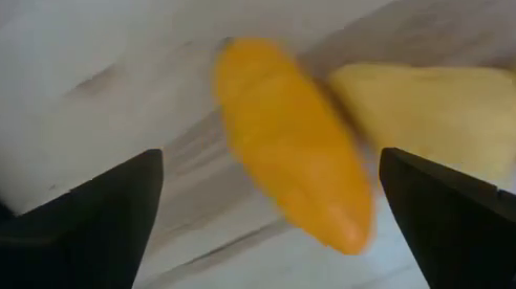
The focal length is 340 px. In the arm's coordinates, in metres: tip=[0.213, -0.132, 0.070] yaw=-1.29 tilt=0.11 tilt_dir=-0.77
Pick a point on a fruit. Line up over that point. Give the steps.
Fruit: at (288, 138)
Where the gripper would land: (263, 127)
Offset right in the picture ≈ 0.011 m
Offset up in the picture ≈ -0.005 m
Picture right, in the arm's axes = (cos(yaw), sin(yaw)) = (cos(-1.29), sin(-1.29)) = (0.277, -0.961)
Picture up, in the arm's axes = (-sin(yaw), cos(yaw)) = (0.961, 0.277)
Move = offset right × picture right + offset up × picture up = 0.011 × (0.277, -0.961) + (-0.005) × (0.961, 0.277) = (-0.002, -0.012) m
New position = tip + move = (0.213, -0.132) + (-0.002, -0.012) = (0.211, -0.144) m
Distance to move = √((-0.002)² + (-0.012)²) = 0.012 m
Already lined up (within 0.02 m)? 0.012 < 0.02, so yes
